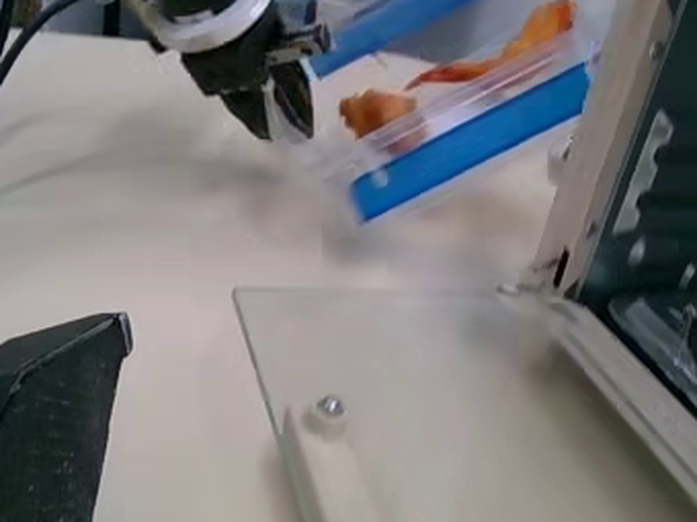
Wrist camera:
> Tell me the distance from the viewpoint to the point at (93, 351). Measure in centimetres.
9.1
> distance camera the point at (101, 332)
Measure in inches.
3.7
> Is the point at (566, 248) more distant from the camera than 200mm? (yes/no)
Yes.
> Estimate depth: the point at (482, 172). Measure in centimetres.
42.0
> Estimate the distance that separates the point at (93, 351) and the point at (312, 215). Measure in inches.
14.8
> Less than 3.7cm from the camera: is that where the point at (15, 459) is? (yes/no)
No.
